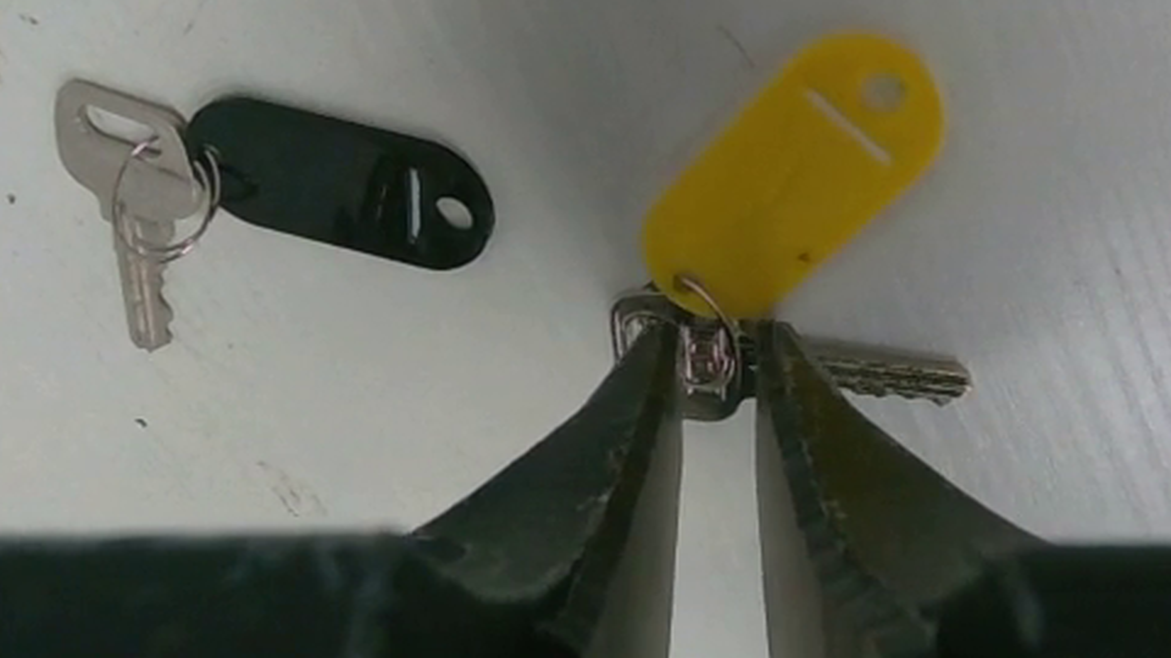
[request] Along the viewing direction, how far away is the black tag at column 369, row 191 (inches)? Round it.
[reply] 6 in.
[request] What length does the black tag at column 369, row 191 have (inches)? Round it.
[reply] 2 in.
[request] Would a 2 in slot accommodate the yellow-tagged key at column 828, row 142 widthwise? Yes or no?
[reply] Yes.
[request] Q: distance between the yellow-tagged key at column 828, row 142 and the silver key at column 125, row 157 (inches)? Round it.
[reply] 4 in.
